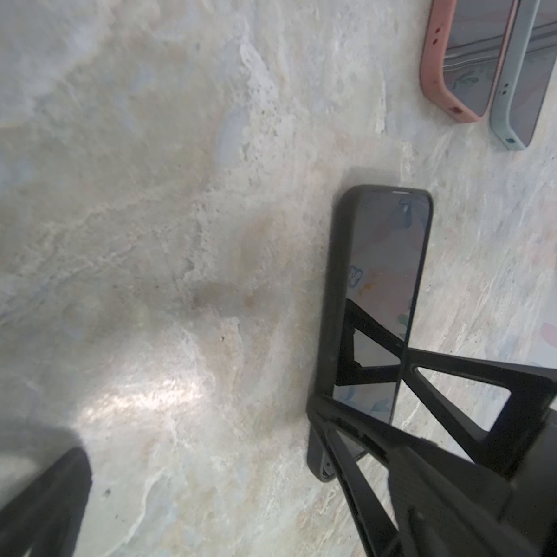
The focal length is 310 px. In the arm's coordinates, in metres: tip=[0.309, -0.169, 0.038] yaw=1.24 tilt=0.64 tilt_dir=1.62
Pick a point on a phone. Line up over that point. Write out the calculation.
Phone: pixel (385, 269)
Spot straight below the gripper: (189, 412)
Error right in the image ≈ 0.107 m
Error up in the image ≈ 0.041 m
Image right, in the arm's axes = (cos(yaw), sin(yaw)) = (cos(1.24), sin(1.24)) = (0.325, 0.946)
Image up, in the arm's axes = (-sin(yaw), cos(yaw)) = (-0.946, 0.325)
Move = error right × image right + error up × image up = 0.107 × (0.325, 0.946) + 0.041 × (-0.946, 0.325) = (-0.004, 0.115) m
Target = tip + move = (0.309, -0.169) + (-0.004, 0.115) = (0.305, -0.054) m
Distance to move = √((-0.004)² + 0.115²) = 0.115 m
Already lined up (within 0.02 m)? 0.115 ≥ 0.02, so no
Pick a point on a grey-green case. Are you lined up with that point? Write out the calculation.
Grey-green case: pixel (504, 96)
Spot straight below the gripper: (189, 412)
Error right in the image ≈ 0.244 m
Error up in the image ≈ 0.140 m
Image right, in the arm's axes = (cos(yaw), sin(yaw)) = (cos(1.24), sin(1.24)) = (0.325, 0.946)
Image up, in the arm's axes = (-sin(yaw), cos(yaw)) = (-0.946, 0.325)
Move = error right × image right + error up × image up = 0.244 × (0.325, 0.946) + 0.140 × (-0.946, 0.325) = (-0.053, 0.276) m
Target = tip + move = (0.309, -0.169) + (-0.053, 0.276) = (0.256, 0.107) m
Distance to move = √((-0.053)² + 0.276²) = 0.281 m
Lined up (within 0.02 m)? 0.281 ≥ 0.02, so no
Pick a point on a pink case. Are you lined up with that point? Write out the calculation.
Pink case: pixel (436, 72)
Spot straight below the gripper: (189, 412)
Error right in the image ≈ 0.136 m
Error up in the image ≈ 0.131 m
Image right, in the arm's axes = (cos(yaw), sin(yaw)) = (cos(1.24), sin(1.24)) = (0.325, 0.946)
Image up, in the arm's axes = (-sin(yaw), cos(yaw)) = (-0.946, 0.325)
Move = error right × image right + error up × image up = 0.136 × (0.325, 0.946) + 0.131 × (-0.946, 0.325) = (-0.080, 0.171) m
Target = tip + move = (0.309, -0.169) + (-0.080, 0.171) = (0.229, 0.002) m
Distance to move = √((-0.080)² + 0.171²) = 0.189 m
Lined up (within 0.02 m)? 0.189 ≥ 0.02, so no
